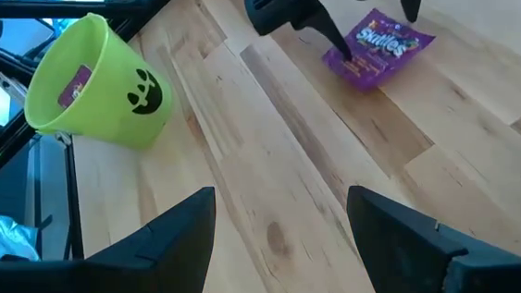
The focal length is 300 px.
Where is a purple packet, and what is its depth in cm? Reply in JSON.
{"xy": [384, 42], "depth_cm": 27.5}
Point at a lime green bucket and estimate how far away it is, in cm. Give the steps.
Position in the image: (118, 113)
Endpoints: (47, 52), (143, 147)
Apparent size = sqrt((143 - 47)**2 + (147 - 52)**2) = 135 px
True size ~ 16.8 cm
Depth = focal length * true size / apparent size = 300 * 16.8 / 135 = 37.3 cm
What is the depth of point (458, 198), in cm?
21.2
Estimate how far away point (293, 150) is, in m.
0.29
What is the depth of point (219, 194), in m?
0.32
